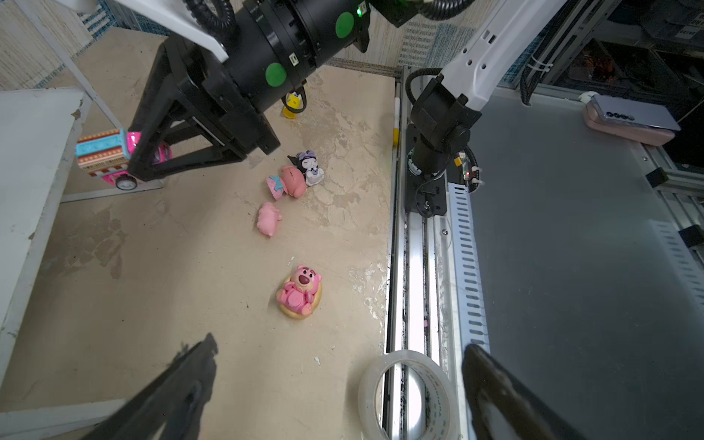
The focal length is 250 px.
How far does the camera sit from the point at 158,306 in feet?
1.030

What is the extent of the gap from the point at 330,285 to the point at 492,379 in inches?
11.47

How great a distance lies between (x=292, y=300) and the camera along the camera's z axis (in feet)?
1.014

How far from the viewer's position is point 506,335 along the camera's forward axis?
0.360 m

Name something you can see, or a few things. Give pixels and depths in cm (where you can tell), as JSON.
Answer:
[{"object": "pink bear", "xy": [300, 292], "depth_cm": 31.5}, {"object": "clear tape roll", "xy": [410, 396]}]

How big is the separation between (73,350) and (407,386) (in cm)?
39.8

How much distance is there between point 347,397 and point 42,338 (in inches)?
14.40

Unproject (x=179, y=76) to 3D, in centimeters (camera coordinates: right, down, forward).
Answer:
(-10.5, -8.1, 14.5)

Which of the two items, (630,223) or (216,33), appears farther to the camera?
(630,223)

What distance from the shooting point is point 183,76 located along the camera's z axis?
143mm

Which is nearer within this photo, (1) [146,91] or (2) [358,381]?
(1) [146,91]

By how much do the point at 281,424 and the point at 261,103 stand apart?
309mm

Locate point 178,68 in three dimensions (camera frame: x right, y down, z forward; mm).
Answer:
(-109, -88, 149)

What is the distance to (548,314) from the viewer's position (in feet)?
1.250

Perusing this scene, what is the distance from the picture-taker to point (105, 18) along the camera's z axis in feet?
1.858

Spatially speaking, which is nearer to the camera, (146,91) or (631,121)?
(146,91)

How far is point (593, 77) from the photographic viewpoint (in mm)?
1708

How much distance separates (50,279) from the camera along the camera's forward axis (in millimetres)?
309
